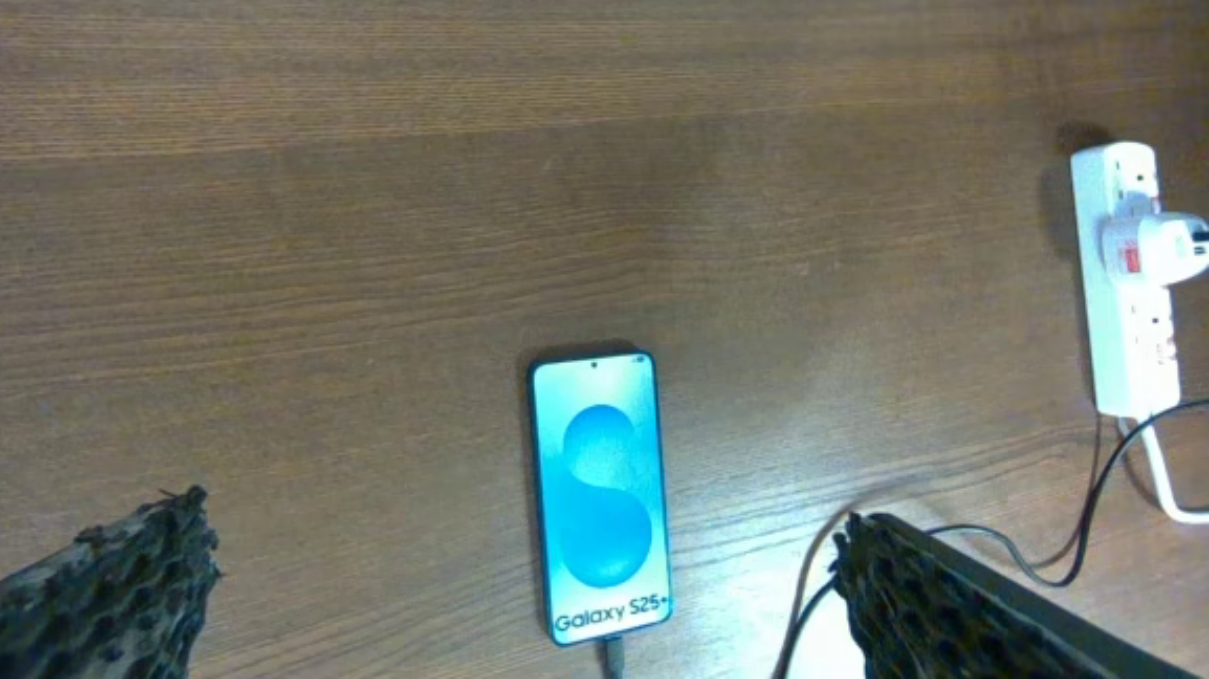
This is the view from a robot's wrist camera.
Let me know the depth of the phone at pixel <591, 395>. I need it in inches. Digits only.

14.9

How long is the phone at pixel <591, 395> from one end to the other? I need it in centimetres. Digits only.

15.4

